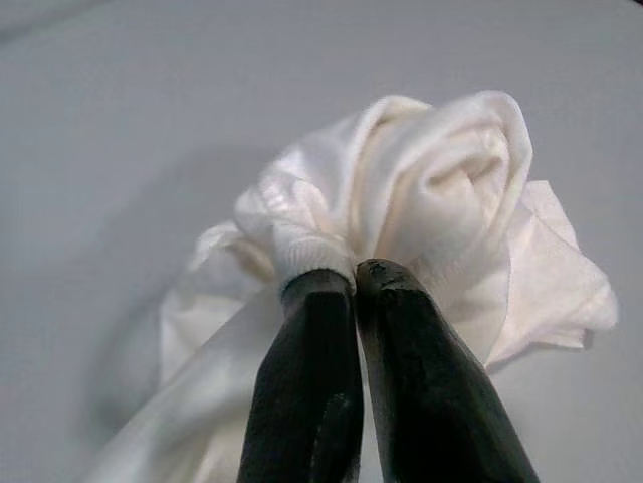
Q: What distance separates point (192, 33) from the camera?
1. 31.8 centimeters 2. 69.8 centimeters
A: 1.
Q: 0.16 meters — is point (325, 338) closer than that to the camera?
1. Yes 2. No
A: 1.
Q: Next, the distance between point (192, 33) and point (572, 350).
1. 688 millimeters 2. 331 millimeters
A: 2.
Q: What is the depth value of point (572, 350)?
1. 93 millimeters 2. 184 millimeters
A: 2.
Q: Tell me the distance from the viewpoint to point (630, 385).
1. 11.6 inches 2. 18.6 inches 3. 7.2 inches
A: 3.
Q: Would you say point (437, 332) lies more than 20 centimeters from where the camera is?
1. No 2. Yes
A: 1.
